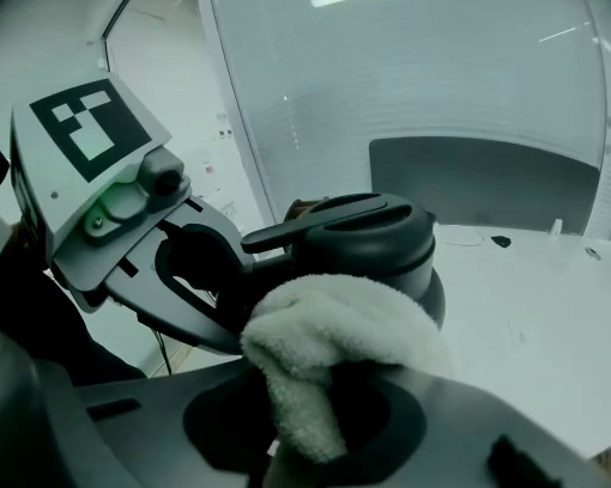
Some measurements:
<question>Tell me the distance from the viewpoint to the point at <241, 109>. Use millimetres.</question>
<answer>Maybe 536 mm.</answer>
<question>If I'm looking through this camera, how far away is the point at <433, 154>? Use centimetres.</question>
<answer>Estimated at 39.3 cm.</answer>
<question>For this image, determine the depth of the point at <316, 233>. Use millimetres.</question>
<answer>Looks like 96 mm.</answer>
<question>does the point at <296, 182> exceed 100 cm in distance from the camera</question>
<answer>No.</answer>
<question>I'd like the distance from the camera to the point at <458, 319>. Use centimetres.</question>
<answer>I'd estimate 22.3 cm.</answer>
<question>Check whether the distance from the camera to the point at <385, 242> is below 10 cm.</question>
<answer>Yes.</answer>
